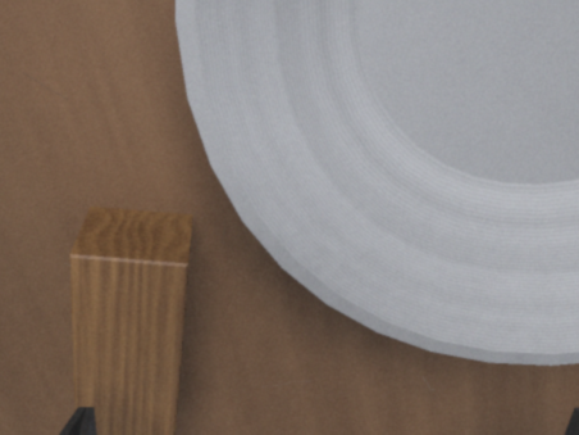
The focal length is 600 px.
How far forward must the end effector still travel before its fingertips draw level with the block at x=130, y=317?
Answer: approximately 0.6 in
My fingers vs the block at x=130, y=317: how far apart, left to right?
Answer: left 1.6 in
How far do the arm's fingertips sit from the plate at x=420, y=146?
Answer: approximately 2.4 in
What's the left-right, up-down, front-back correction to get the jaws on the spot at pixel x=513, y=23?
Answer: right 1.3 in, then up 2.9 in, then forward 1.1 in
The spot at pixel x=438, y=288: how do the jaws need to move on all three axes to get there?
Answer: right 0.9 in, then up 0.9 in, then forward 0.6 in
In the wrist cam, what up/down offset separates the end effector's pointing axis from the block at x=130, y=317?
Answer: up 0.7 in
